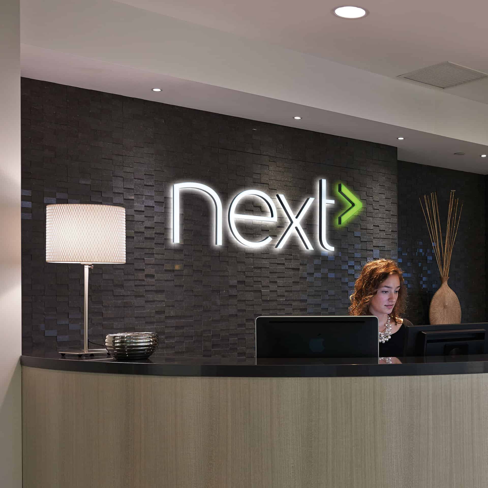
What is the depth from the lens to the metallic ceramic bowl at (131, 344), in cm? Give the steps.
Edges: (104, 344), (158, 344)
Physical size across the view ≈ 21.9 cm
Size in pixels = 158 - 104 = 54 px
Focal length ≈ 610 px
Distance = focal length × physical size / size in pixels = 610 × 21.9 / 54 = 247.4 cm
